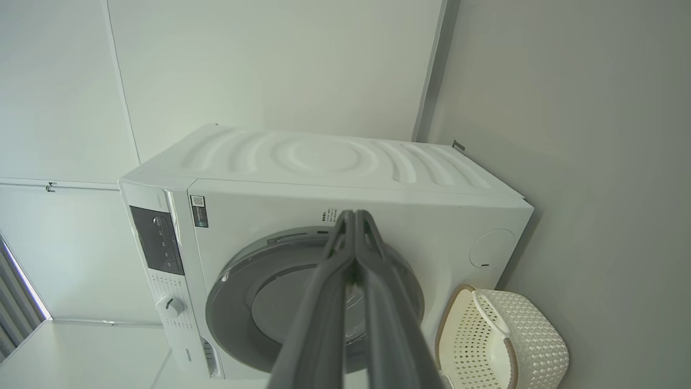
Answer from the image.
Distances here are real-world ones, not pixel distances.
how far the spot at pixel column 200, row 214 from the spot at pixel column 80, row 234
About 1176 mm.
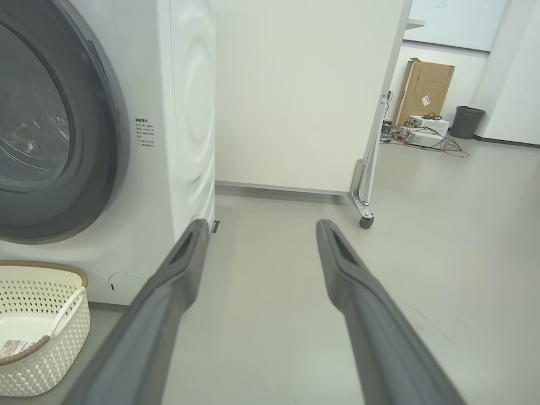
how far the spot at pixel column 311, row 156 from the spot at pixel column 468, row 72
About 3487 mm.
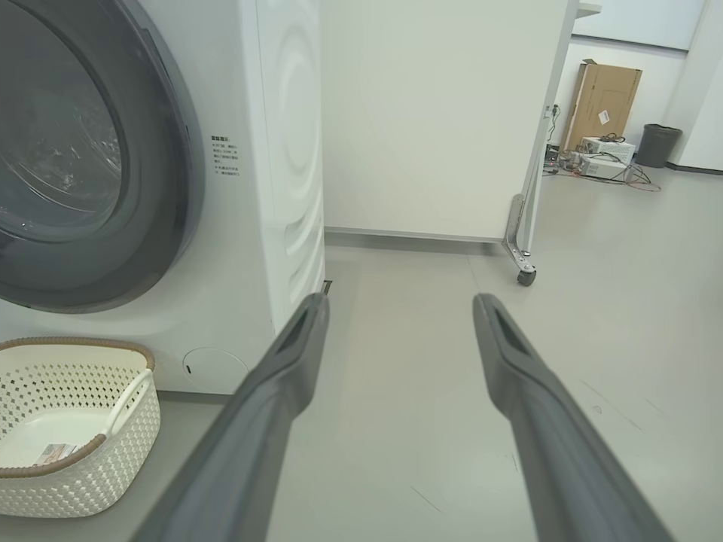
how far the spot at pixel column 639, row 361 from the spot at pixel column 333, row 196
About 948 mm.
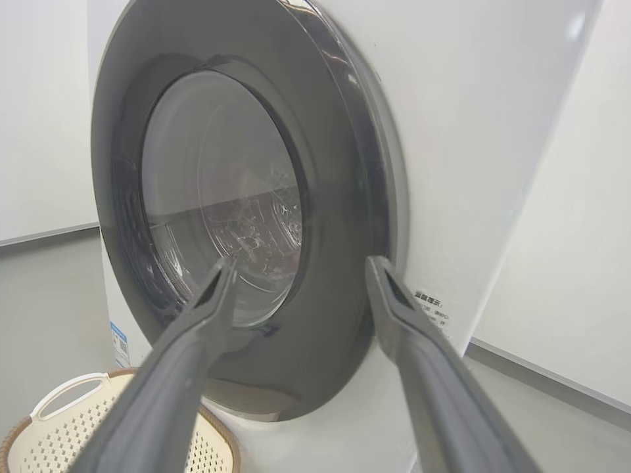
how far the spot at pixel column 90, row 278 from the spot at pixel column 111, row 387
About 671 mm.
